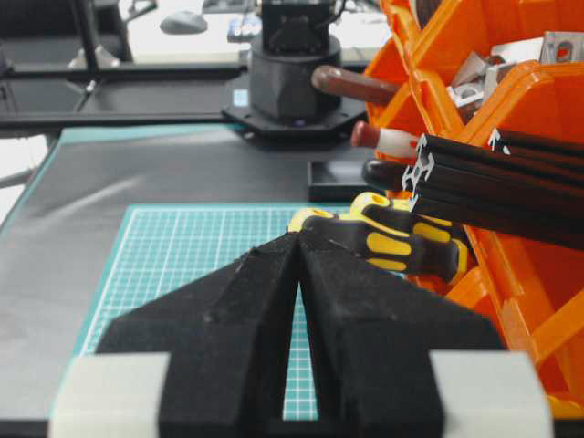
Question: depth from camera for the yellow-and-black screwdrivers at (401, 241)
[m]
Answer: Roughly 0.310 m.

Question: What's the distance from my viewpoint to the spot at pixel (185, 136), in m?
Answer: The depth is 0.652 m.

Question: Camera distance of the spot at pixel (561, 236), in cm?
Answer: Maybe 19.2 cm.

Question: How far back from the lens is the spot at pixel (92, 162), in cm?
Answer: 61.9 cm or so.

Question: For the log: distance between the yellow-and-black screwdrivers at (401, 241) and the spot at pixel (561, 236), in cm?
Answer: About 12.2 cm, straight-line.

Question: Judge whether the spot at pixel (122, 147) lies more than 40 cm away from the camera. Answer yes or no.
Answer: yes

